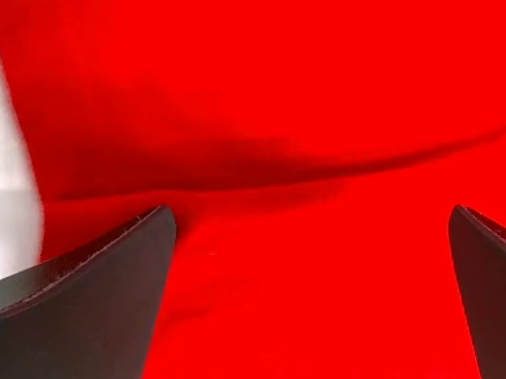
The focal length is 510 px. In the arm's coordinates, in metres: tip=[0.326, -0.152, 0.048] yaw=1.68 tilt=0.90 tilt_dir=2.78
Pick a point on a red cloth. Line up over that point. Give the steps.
Red cloth: pixel (325, 36)
Going straight down, the gripper lands at: (259, 199)
Offset right in the image ~ 0.028 m
Offset up in the image ~ 0.058 m
Image right, in the arm's axes = (cos(yaw), sin(yaw)) = (cos(1.68), sin(1.68)) = (-0.109, 0.994)
Image up, in the arm's axes = (-sin(yaw), cos(yaw)) = (-0.994, -0.109)
Move = offset right * image right + offset up * image up = 0.028 * (-0.109, 0.994) + 0.058 * (-0.994, -0.109) = (-0.061, 0.022) m
Target = tip + move = (0.326, -0.152) + (-0.061, 0.022) = (0.265, -0.130) m
Length of the move = sqrt((-0.061)**2 + 0.022**2) = 0.065 m
Lined up to begin with (within 0.02 m)? 0.065 >= 0.02, so no
